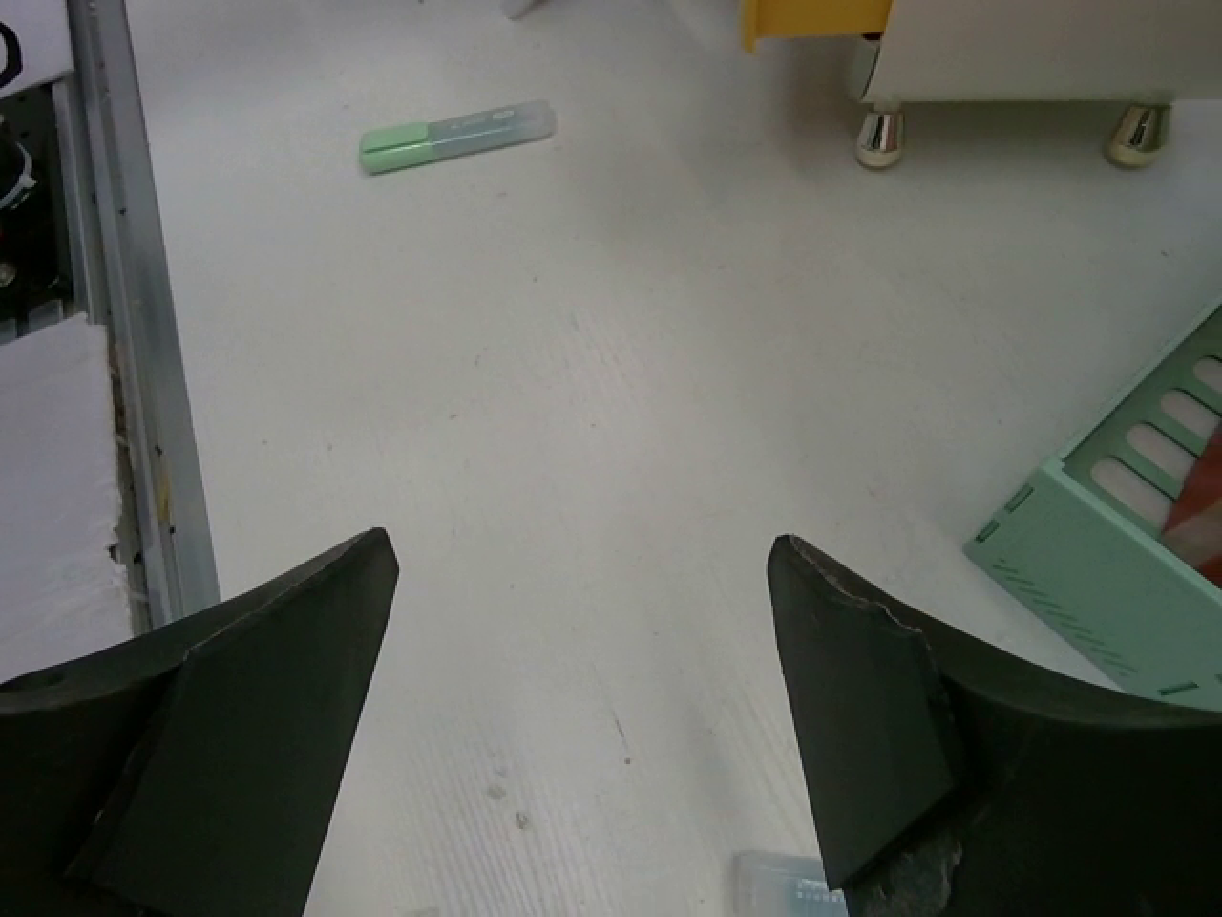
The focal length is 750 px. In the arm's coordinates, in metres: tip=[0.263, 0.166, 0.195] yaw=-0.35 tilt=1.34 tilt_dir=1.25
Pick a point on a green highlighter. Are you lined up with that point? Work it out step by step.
Green highlighter: pixel (422, 142)
Spot straight below the gripper: (645, 697)
Error right in the picture ≈ -0.126 m
Error up in the picture ≈ 0.317 m
Picture right, in the arm's axes = (cos(yaw), sin(yaw)) = (cos(-0.35), sin(-0.35)) = (0.939, -0.343)
Picture up, in the arm's axes = (-sin(yaw), cos(yaw)) = (0.343, 0.939)
Move = error right × picture right + error up × picture up = -0.126 × (0.939, -0.343) + 0.317 × (0.343, 0.939) = (-0.010, 0.341) m
Target = tip + move = (0.263, 0.166) + (-0.010, 0.341) = (0.253, 0.507) m
Distance to move = √((-0.010)² + 0.341²) = 0.341 m
Lined up (within 0.02 m)? 0.341 ≥ 0.02, so no
